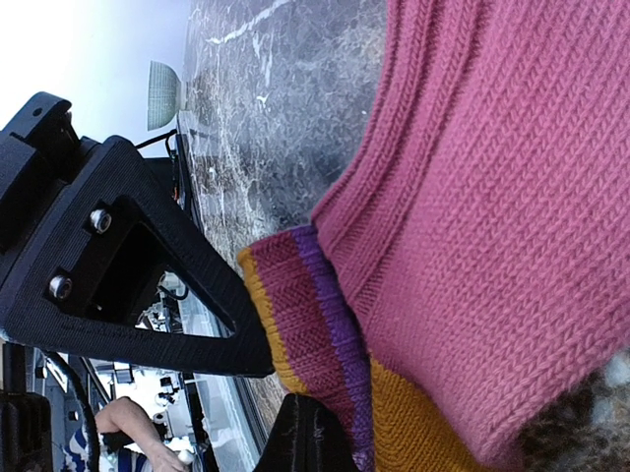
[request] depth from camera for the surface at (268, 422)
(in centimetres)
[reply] 19.2 cm
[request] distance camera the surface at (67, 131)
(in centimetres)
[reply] 8.2 cm
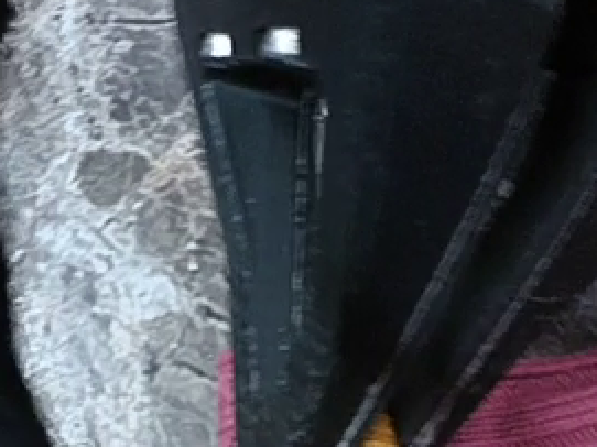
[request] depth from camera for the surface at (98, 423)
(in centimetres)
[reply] 13.2 cm
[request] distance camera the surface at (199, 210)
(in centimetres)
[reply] 15.4 cm
